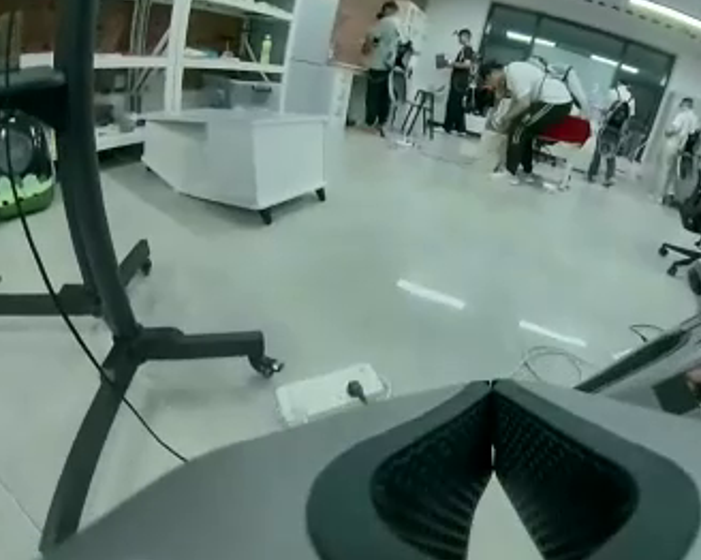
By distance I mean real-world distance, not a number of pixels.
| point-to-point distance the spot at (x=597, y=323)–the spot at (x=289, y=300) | 42.4 inches |
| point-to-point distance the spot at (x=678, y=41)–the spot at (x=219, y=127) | 255.1 inches |
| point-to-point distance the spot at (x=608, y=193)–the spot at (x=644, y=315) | 116.5 inches |
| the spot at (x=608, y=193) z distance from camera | 116.2 inches |
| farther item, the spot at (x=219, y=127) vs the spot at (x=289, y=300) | The spot at (x=219, y=127) |
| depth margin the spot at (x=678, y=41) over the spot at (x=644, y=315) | 57.0 inches |
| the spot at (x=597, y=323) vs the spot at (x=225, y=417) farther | The spot at (x=597, y=323) |
